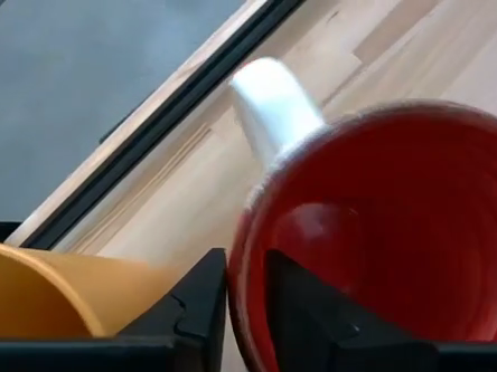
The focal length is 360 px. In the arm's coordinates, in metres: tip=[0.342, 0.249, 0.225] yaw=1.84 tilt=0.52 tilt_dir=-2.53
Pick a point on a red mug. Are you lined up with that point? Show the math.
Red mug: pixel (412, 196)
Spot straight below the gripper: (250, 266)
Offset right in the image ≈ 0.058 m
Offset up in the image ≈ 0.026 m
Image right, in the arm's axes = (cos(yaw), sin(yaw)) = (cos(1.84), sin(1.84)) = (-0.266, 0.964)
Image up, in the arm's axes = (-sin(yaw), cos(yaw)) = (-0.964, -0.266)
Move = offset right × image right + offset up × image up = 0.058 × (-0.266, 0.964) + 0.026 × (-0.964, -0.266) = (-0.040, 0.049) m
Target = tip + move = (0.342, 0.249) + (-0.040, 0.049) = (0.302, 0.298) m
Length of the move = √((-0.040)² + 0.049²) = 0.063 m
Lined up (within 0.02 m)? 0.063 ≥ 0.02, so no
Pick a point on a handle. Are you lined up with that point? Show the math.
Handle: pixel (280, 117)
Spot straight below the gripper: (250, 266)
Offset right in the image ≈ 0.010 m
Offset up in the image ≈ 0.058 m
Image right, in the arm's axes = (cos(yaw), sin(yaw)) = (cos(1.84), sin(1.84)) = (-0.266, 0.964)
Image up, in the arm's axes = (-sin(yaw), cos(yaw)) = (-0.964, -0.266)
Move = offset right × image right + offset up × image up = 0.010 × (-0.266, 0.964) + 0.058 × (-0.964, -0.266) = (-0.059, -0.006) m
Target = tip + move = (0.342, 0.249) + (-0.059, -0.006) = (0.283, 0.243) m
Length of the move = √((-0.059)² + (-0.006)²) = 0.059 m
Lined up (within 0.02 m)? 0.059 ≥ 0.02, so no
